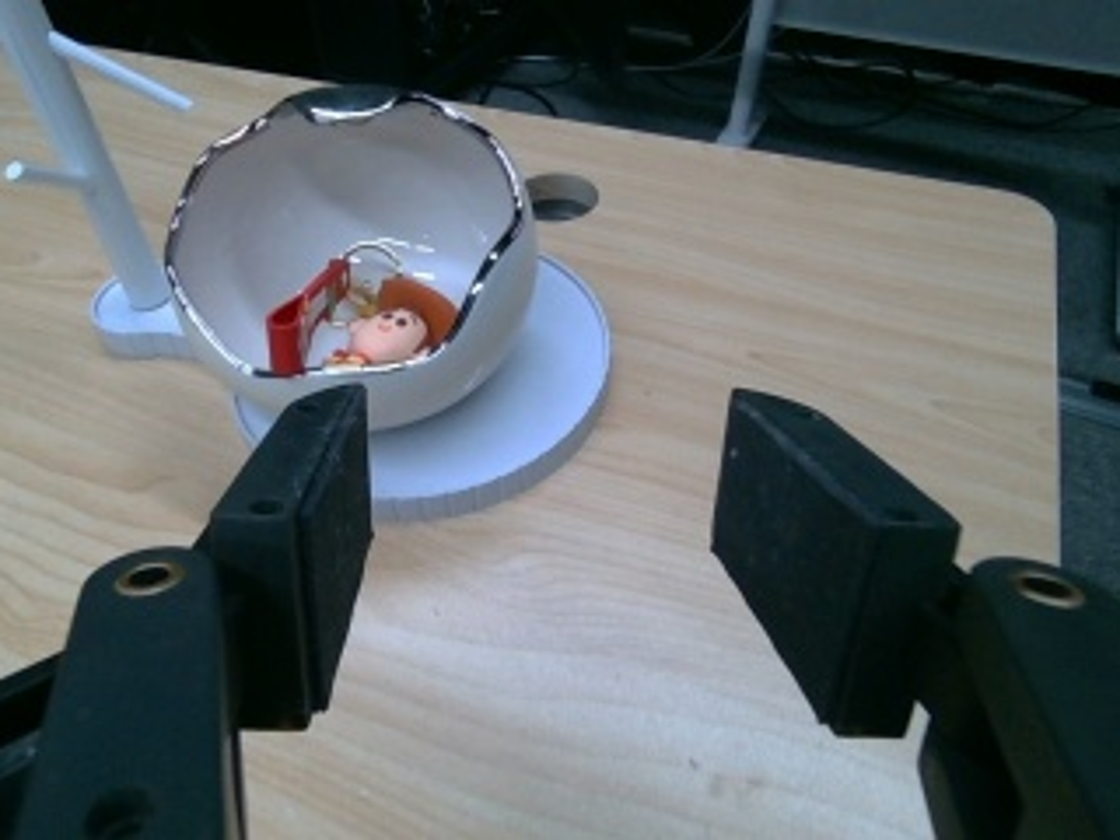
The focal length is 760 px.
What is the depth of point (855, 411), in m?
0.315
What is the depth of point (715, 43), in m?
1.828
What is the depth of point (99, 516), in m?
0.307
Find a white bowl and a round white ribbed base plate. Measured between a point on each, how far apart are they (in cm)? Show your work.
White bowl: pixel (365, 166), depth ≈ 32.5 cm
Round white ribbed base plate: pixel (470, 456), depth ≈ 29.5 cm
Offset across the image ≈ 13.1 cm
Depth offset = 32.5 − 29.5 = 3.0 cm
Distance = √(offset across the image² + depth offset²) = √(13.1² + 3.0²) = 13.4 cm
